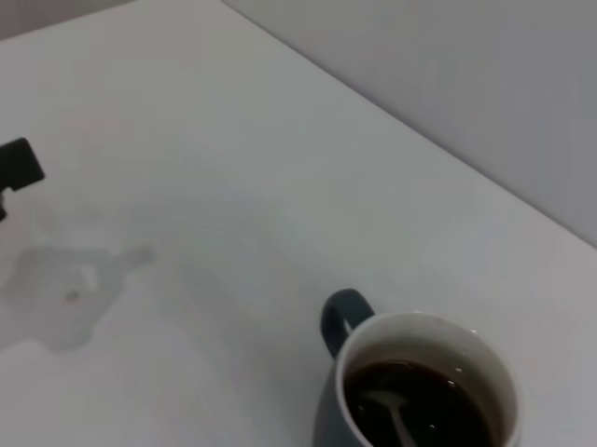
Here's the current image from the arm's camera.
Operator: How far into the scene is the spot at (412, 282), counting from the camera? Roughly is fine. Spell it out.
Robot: thirty-eight centimetres
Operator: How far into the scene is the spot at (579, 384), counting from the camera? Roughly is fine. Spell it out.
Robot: thirty-four centimetres
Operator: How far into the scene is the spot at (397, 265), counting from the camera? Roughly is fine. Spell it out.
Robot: thirty-nine centimetres
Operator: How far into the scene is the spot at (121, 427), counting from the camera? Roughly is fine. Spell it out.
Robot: thirty-one centimetres
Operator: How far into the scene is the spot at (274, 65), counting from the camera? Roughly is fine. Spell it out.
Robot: fifty-six centimetres
